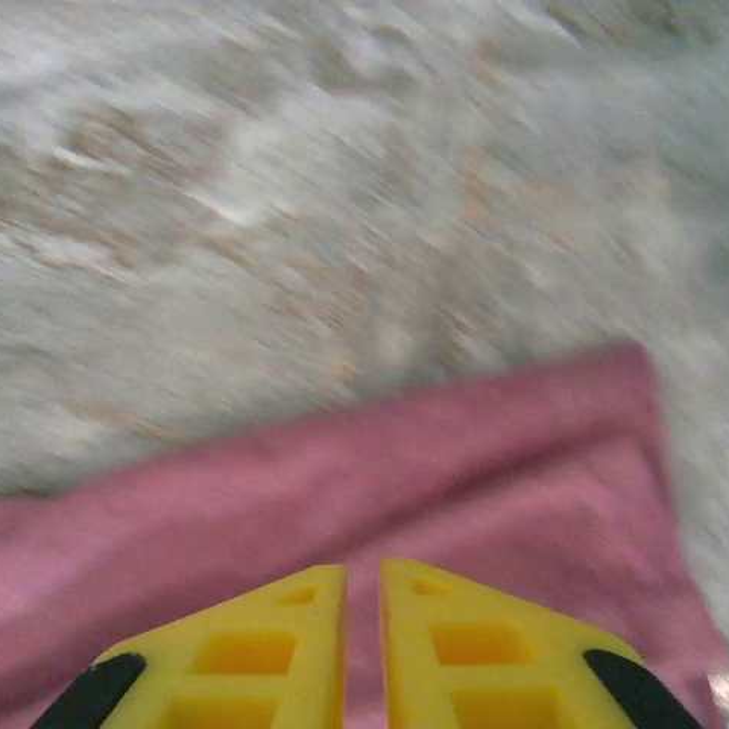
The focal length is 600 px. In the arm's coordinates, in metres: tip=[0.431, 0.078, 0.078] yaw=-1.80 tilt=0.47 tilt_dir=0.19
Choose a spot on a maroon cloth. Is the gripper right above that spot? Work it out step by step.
Maroon cloth: at (518, 482)
Where the gripper would land: (407, 506)
Offset right in the image ≈ 0.026 m
Offset up in the image ≈ 0.007 m
Image right, in the arm's axes = (cos(yaw), sin(yaw)) = (cos(-1.80), sin(-1.80)) = (-0.227, -0.974)
Image up, in the arm's axes = (-sin(yaw), cos(yaw)) = (0.974, -0.227)
Move = offset right × image right + offset up × image up = 0.026 × (-0.227, -0.974) + 0.007 × (0.974, -0.227) = (0.001, -0.027) m
Target = tip + move = (0.431, 0.078) + (0.001, -0.027) = (0.432, 0.051) m
Distance to move = √(0.001² + (-0.027)²) = 0.027 m
Lined up (within 0.02 m)? 0.027 ≥ 0.02, so no
